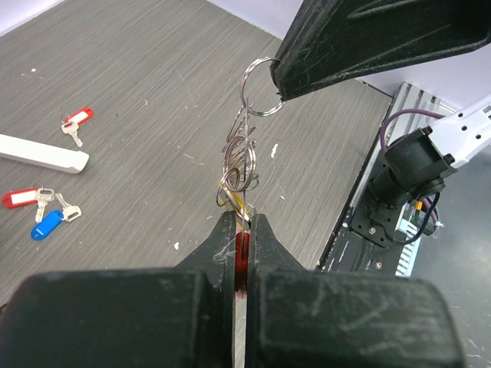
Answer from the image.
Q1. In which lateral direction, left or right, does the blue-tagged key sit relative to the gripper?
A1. For the blue-tagged key, it's left.

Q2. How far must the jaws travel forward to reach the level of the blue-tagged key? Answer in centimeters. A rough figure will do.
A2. 13 cm ahead.

